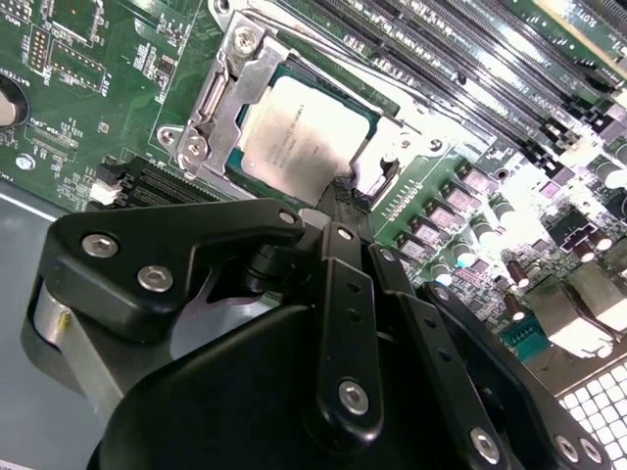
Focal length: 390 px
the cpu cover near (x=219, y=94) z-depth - 144 millimeters.
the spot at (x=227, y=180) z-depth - 166 millimeters.
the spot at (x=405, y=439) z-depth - 69 millimeters.
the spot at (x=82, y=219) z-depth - 75 millimeters.
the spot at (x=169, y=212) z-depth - 89 millimeters.
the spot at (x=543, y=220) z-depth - 171 millimeters.
